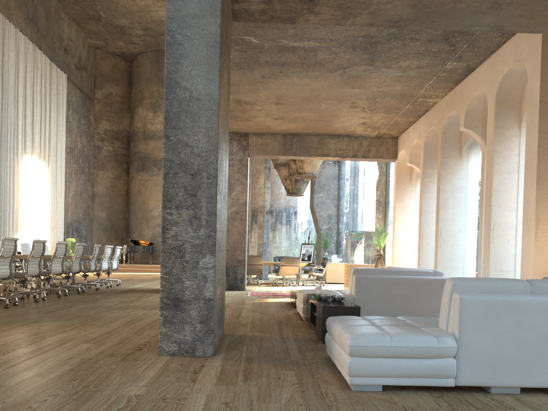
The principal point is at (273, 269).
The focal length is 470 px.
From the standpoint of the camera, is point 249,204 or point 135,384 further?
point 249,204

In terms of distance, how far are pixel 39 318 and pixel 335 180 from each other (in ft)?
45.3

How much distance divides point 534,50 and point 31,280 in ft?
35.4

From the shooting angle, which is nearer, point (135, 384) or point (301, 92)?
point (135, 384)

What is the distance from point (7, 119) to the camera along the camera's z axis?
633 inches

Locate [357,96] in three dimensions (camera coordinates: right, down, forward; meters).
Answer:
(1.54, -3.19, 8.68)

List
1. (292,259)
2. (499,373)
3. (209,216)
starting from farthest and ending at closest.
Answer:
1. (292,259)
2. (209,216)
3. (499,373)

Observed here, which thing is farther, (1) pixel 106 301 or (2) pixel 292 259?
(2) pixel 292 259

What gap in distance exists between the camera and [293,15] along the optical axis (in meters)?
4.72

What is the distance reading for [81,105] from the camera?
75.4ft

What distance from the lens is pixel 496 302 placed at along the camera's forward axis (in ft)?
9.60

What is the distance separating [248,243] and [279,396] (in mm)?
15811

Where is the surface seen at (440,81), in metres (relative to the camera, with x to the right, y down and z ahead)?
(2.79, -3.14, 7.89)

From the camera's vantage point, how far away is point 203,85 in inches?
149

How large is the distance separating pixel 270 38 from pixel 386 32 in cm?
157

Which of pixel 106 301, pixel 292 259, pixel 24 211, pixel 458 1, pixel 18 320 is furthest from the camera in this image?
pixel 24 211

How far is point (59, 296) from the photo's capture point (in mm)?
8480

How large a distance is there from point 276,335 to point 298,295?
5.51ft

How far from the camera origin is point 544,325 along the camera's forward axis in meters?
2.94

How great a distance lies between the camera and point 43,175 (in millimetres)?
18912

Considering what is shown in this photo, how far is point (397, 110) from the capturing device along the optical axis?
31.0 feet

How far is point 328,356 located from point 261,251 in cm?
1374

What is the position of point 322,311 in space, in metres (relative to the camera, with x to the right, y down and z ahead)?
(0.47, 0.41, 4.53)
